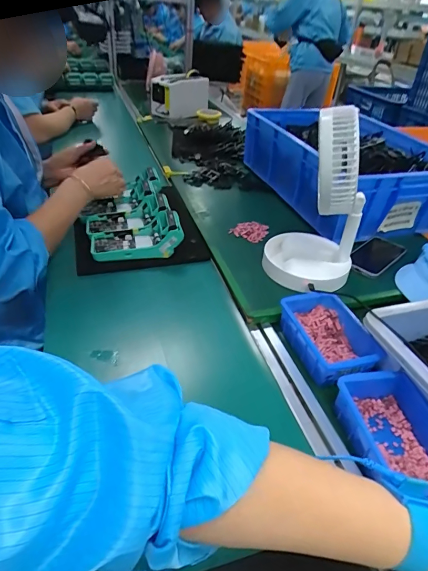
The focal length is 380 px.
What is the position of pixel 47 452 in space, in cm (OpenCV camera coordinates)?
(-9.0, 9.0, 20.4)

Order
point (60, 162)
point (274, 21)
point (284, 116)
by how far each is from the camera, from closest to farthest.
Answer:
1. point (60, 162)
2. point (284, 116)
3. point (274, 21)

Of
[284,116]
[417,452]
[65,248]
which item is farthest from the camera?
[284,116]

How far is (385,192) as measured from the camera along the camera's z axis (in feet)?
2.295

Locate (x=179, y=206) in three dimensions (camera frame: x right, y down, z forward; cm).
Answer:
(-7.9, -17.8, 85.6)

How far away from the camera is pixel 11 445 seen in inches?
7.65

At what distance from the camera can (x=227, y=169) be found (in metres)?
0.978

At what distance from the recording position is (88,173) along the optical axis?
72.8 centimetres

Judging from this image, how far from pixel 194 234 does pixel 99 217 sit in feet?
0.658

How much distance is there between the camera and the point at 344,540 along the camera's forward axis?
10.34 inches

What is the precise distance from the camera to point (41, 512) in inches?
7.31

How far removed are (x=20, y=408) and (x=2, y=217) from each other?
43.4 centimetres

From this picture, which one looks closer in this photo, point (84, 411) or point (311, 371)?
point (84, 411)

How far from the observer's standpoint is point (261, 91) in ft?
7.306

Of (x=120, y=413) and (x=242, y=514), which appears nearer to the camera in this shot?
(x=120, y=413)

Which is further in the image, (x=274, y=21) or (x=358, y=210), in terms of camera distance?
(x=274, y=21)

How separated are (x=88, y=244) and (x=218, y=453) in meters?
0.552

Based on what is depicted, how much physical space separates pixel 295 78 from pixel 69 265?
5.916ft

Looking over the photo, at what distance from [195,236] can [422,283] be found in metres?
0.432

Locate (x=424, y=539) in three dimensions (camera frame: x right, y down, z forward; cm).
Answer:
(14.5, 17.5, 26.0)

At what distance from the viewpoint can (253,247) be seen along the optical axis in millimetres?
753

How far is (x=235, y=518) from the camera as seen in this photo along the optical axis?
247 mm

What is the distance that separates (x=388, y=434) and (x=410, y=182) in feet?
1.540
